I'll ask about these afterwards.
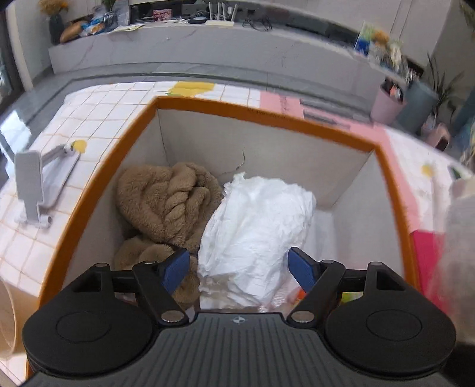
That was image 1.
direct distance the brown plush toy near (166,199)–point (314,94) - 1453 mm
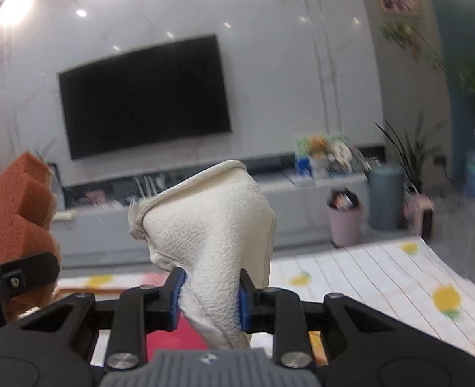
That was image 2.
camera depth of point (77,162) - 2043 mm
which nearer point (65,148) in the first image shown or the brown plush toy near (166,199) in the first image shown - The brown plush toy near (166,199) in the first image shown
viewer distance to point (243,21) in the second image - 1844 mm
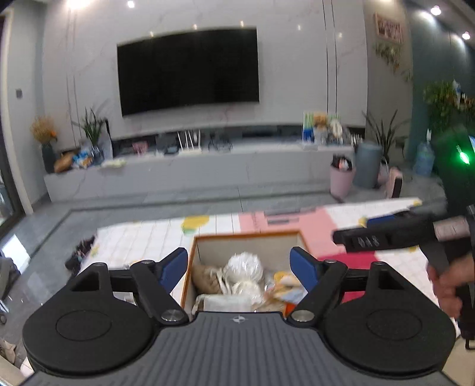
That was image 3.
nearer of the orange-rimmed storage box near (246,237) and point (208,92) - The orange-rimmed storage box near (246,237)
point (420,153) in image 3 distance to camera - 2024 mm
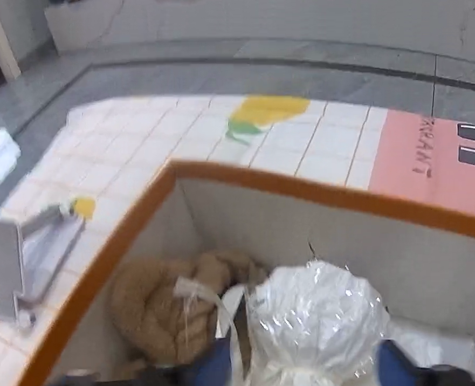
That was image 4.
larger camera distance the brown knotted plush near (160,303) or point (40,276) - Point (40,276)
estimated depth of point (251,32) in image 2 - 1865 mm
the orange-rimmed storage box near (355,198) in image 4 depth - 206 mm
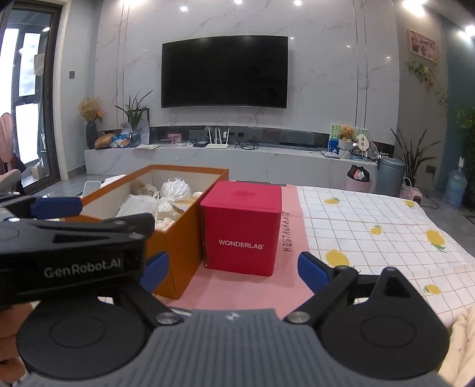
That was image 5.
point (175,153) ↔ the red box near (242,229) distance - 1827 mm
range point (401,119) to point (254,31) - 1711 mm
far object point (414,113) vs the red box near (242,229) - Point (414,113)
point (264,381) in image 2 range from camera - 49 mm
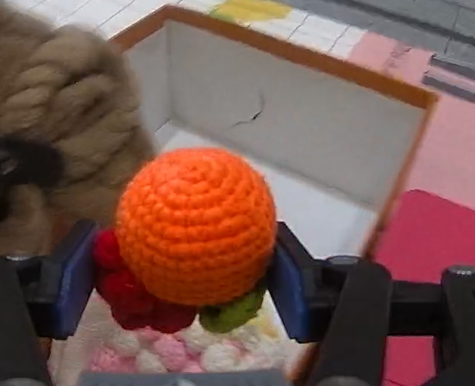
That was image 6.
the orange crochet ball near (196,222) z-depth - 114 mm
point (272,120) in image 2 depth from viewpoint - 2034 mm
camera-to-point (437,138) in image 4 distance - 387 mm
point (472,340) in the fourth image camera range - 228 mm
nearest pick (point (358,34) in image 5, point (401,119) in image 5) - Point (358,34) in image 5
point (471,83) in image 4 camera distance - 1218 mm
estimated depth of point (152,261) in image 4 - 230 mm
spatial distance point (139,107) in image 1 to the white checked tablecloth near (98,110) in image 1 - 93 mm
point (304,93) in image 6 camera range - 380 mm
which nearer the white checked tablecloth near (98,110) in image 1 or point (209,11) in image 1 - The white checked tablecloth near (98,110) in image 1
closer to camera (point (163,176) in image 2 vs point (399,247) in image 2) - Point (399,247) in image 2
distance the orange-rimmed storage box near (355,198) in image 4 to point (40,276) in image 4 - 292 mm
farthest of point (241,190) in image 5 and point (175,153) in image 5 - Point (175,153) in image 5
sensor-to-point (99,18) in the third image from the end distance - 1911 mm
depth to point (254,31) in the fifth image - 1650 mm
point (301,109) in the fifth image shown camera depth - 1888 mm
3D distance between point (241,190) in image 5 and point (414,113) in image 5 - 2425 mm
